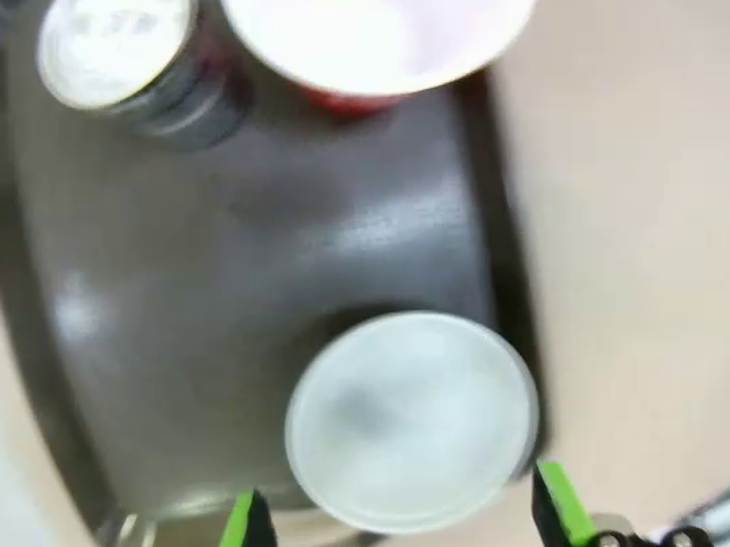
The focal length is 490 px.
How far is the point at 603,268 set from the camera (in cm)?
28.7

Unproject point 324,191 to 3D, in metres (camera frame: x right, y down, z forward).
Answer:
(-0.022, -0.044, 0.262)

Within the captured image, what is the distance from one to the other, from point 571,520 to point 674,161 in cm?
28.5

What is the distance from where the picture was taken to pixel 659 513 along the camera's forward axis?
0.312m

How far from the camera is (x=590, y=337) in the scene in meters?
0.292

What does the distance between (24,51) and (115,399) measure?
0.716 ft

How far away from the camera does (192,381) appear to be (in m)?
0.265

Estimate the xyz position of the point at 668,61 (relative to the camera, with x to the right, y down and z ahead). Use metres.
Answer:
(0.214, -0.154, 0.279)

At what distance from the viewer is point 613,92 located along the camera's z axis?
0.274 metres

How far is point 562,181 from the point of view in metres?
0.276

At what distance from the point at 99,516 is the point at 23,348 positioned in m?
0.120

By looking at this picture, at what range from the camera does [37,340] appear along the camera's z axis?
243mm

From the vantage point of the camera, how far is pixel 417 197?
270 millimetres

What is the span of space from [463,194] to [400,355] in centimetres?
9.8

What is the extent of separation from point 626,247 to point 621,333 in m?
0.058

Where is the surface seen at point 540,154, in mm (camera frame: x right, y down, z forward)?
(103, -72, 272)

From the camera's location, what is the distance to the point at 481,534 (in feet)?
1.041

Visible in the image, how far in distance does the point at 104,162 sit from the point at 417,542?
1.041 feet
